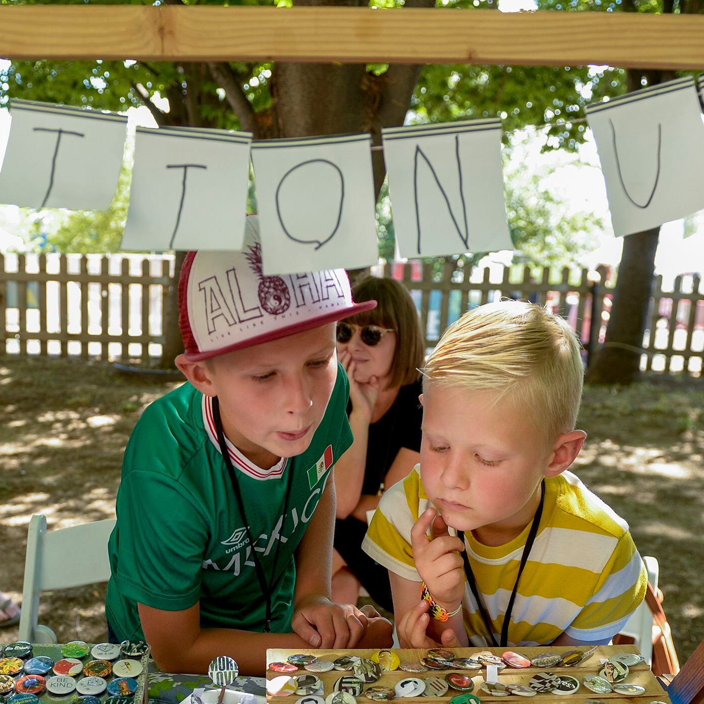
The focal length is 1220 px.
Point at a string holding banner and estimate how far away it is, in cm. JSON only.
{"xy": [313, 170], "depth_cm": 90.2}
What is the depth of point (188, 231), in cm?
88.7
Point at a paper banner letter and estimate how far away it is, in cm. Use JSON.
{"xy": [654, 155], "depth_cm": 90.4}
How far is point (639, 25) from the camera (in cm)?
93.0
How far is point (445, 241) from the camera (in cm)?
90.0
